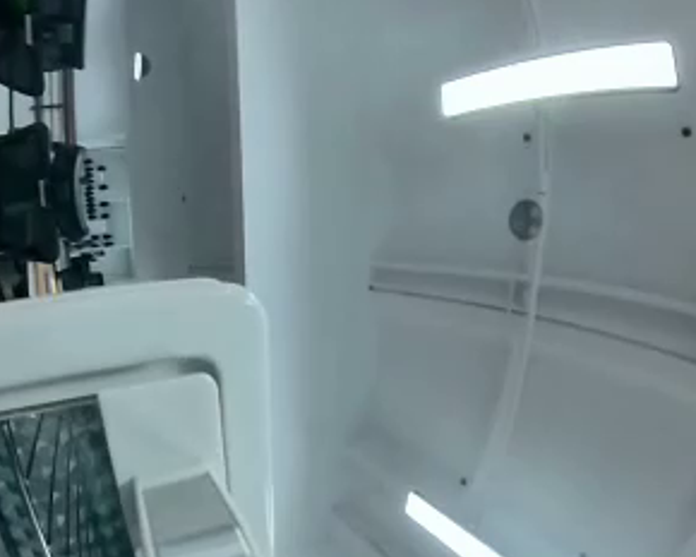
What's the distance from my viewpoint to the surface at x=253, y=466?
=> 9 centimetres.
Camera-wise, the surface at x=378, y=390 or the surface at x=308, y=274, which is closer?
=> The surface at x=308, y=274.
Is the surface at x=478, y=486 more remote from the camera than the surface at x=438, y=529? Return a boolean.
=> True
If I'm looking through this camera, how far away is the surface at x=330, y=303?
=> 309 centimetres.
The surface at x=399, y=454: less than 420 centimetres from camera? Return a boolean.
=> True
